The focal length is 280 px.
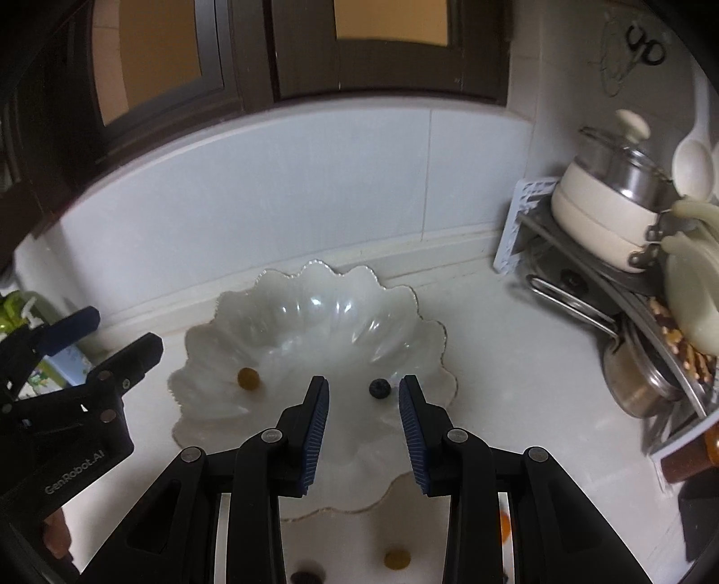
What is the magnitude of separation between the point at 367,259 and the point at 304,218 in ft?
0.348

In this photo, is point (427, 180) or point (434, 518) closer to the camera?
point (434, 518)

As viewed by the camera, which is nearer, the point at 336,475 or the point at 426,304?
the point at 336,475

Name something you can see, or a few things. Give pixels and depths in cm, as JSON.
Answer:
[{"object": "white counter", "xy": [516, 359], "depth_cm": 30.9}]

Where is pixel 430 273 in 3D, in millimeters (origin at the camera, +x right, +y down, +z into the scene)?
(105, -55, 421)

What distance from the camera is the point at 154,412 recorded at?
268mm

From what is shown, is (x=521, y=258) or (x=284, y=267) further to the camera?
(x=521, y=258)

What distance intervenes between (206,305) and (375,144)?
30.9 centimetres

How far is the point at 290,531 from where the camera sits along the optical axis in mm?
191

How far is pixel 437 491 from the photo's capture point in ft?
0.208

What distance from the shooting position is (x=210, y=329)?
287mm

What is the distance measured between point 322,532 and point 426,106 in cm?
46.8

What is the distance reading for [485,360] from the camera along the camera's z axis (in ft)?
1.024

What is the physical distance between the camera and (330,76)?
0.249m

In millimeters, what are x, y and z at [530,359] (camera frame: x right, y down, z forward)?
(214, 65, 307)

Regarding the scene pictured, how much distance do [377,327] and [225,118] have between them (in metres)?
0.326

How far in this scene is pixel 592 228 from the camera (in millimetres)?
224

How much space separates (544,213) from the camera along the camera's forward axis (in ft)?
0.989
